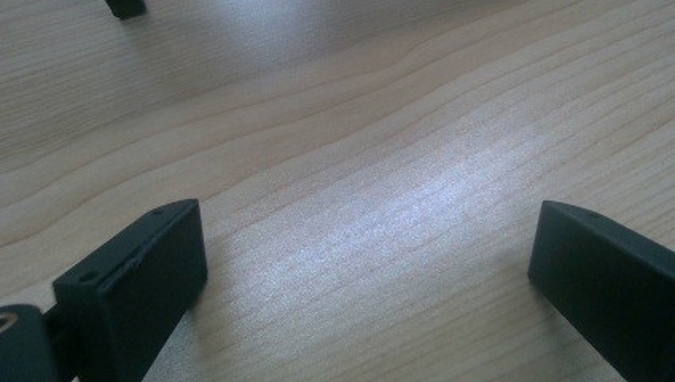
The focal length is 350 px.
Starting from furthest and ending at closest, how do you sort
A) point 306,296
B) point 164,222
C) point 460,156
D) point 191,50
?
1. point 191,50
2. point 460,156
3. point 306,296
4. point 164,222

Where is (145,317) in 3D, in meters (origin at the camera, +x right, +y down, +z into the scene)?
(-0.035, 0.023, 0.063)

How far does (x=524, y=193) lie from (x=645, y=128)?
0.06 meters

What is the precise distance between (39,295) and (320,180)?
87 mm

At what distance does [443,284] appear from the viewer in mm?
99

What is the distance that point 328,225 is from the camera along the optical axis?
0.11 meters

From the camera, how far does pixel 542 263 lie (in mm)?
85

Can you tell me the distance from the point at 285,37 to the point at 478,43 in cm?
8.0

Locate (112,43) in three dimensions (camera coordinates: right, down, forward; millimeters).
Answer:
(-93, -61, 141)

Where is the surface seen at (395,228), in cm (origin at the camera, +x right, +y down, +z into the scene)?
(1.8, 1.1, 10.6)

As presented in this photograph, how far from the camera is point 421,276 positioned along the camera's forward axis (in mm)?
100

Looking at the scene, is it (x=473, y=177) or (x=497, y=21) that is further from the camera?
(x=497, y=21)

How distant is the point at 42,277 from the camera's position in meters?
0.10

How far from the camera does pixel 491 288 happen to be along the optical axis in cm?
9.8

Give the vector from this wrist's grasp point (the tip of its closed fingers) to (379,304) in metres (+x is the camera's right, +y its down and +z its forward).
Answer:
(0.002, 0.024, -0.017)

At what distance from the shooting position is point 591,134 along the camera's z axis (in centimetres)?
12.2

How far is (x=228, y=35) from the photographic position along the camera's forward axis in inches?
5.66

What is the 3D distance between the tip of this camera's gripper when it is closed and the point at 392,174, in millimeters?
16

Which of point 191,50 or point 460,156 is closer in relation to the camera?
point 460,156

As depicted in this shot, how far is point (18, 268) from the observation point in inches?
3.93

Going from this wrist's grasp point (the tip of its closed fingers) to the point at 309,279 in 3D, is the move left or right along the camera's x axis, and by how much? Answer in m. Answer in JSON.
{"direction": "left", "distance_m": 0.018}

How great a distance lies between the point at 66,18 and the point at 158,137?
0.08m

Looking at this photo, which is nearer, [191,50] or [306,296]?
[306,296]

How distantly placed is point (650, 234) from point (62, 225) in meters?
0.18

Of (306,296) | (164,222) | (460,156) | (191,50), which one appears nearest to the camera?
(164,222)

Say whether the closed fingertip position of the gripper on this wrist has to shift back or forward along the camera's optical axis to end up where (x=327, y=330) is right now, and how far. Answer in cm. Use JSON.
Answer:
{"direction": "back", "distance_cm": 2.1}
